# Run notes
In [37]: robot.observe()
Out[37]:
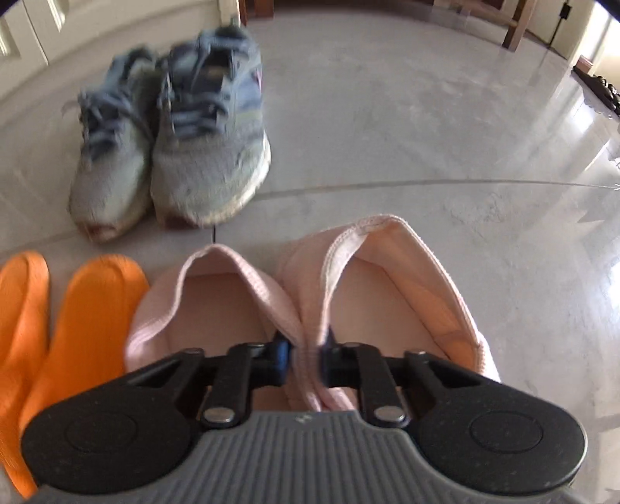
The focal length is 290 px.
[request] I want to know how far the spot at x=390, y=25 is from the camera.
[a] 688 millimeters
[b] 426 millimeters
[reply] b
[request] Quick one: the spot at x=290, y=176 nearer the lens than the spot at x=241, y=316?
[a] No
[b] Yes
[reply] a
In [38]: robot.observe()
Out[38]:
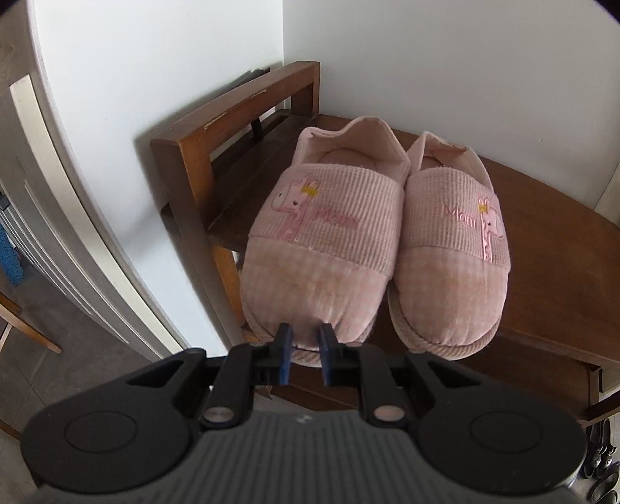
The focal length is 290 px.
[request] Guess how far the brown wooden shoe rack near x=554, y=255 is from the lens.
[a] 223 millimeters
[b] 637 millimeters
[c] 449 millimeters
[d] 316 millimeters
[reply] a
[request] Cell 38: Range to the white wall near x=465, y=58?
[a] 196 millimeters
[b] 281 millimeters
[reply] b
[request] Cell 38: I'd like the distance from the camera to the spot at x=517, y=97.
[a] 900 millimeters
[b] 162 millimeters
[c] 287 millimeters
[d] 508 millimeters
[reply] c
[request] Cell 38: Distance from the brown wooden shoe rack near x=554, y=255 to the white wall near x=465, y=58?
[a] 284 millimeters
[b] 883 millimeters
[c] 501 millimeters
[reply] a
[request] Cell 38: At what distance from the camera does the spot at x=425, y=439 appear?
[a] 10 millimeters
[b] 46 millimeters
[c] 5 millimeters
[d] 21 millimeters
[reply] b
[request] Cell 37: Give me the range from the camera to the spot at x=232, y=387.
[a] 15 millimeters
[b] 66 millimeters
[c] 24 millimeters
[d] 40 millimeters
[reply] b
